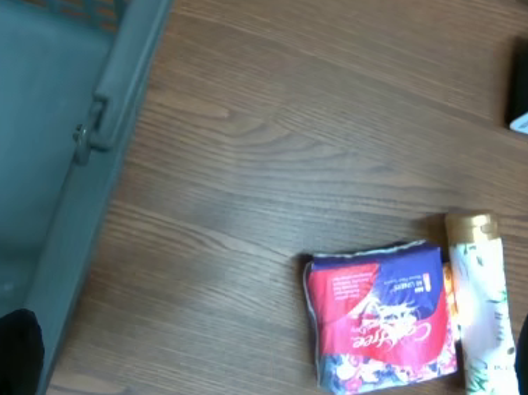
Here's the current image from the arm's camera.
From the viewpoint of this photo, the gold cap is 440 mm away.
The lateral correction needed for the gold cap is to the right.
